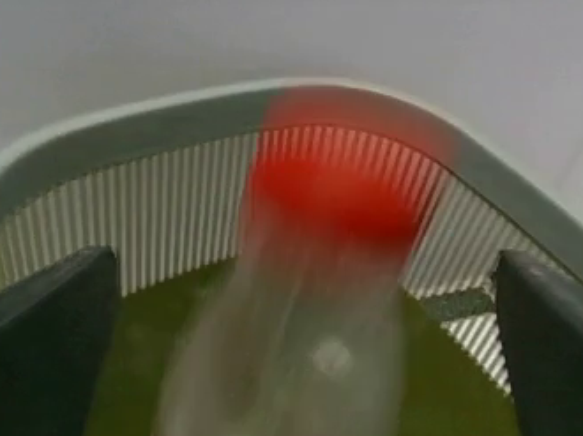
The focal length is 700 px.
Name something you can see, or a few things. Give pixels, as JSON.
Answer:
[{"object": "red-capped bottle", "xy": [292, 339]}]

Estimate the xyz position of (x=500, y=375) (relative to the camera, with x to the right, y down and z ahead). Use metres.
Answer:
(0.106, 0.079, 0.348)

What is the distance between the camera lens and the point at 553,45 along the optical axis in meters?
0.519

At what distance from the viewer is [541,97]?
55.7 cm

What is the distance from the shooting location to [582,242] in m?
0.295

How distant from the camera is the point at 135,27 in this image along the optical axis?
0.385 meters

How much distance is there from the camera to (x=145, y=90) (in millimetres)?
415

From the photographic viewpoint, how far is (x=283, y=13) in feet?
1.354

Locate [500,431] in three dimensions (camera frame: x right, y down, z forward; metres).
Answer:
(0.106, 0.108, 0.349)

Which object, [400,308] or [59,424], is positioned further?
[400,308]

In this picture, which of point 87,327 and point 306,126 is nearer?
point 87,327

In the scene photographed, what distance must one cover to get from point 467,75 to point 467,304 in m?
0.214

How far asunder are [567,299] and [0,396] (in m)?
0.086

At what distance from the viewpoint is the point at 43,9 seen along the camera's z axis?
1.180ft

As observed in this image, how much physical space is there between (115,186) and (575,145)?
1.517 ft

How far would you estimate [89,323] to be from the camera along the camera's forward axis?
0.137 metres

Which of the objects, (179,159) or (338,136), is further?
(338,136)

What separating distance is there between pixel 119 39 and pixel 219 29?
0.191 feet
